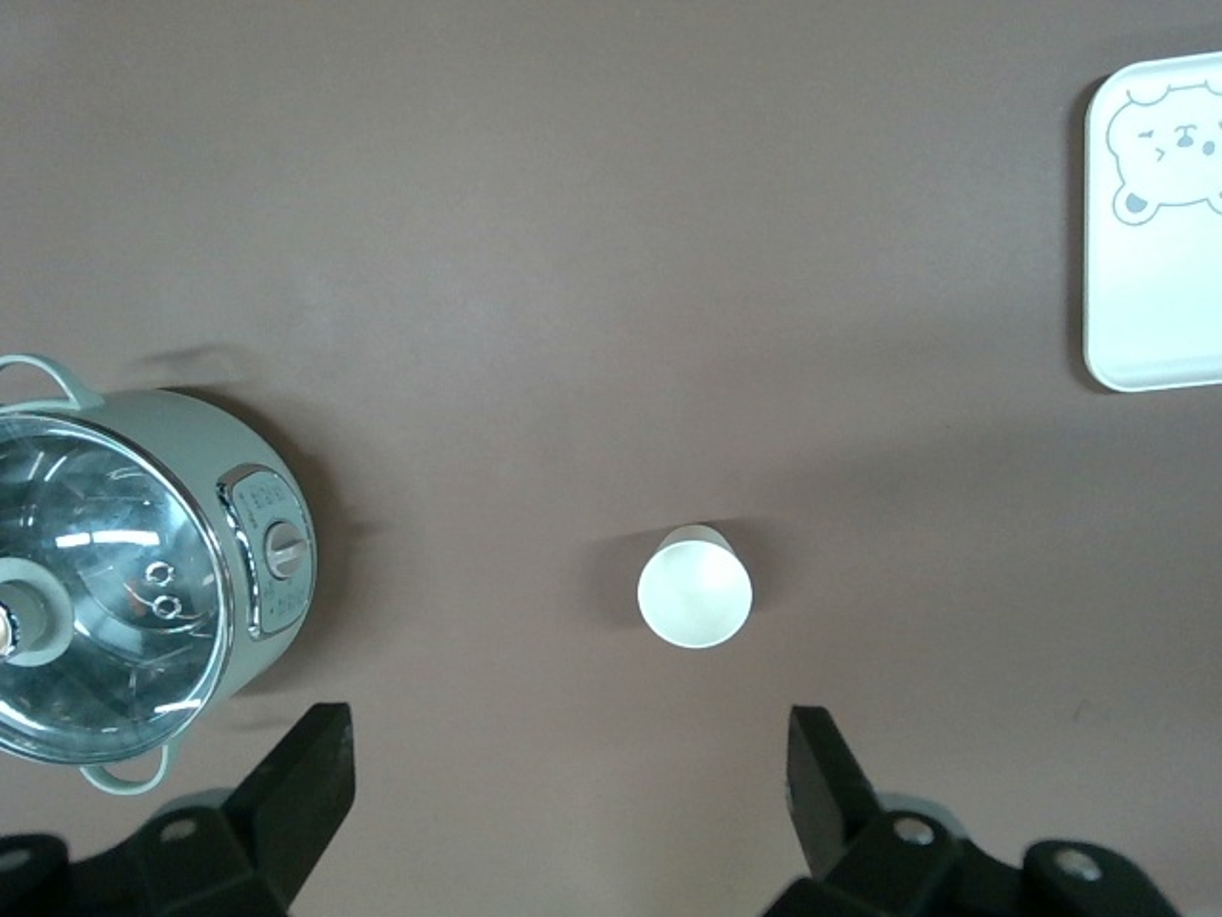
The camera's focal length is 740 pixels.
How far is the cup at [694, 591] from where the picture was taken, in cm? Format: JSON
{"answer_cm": 49.5}
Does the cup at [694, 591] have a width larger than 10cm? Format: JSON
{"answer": false}
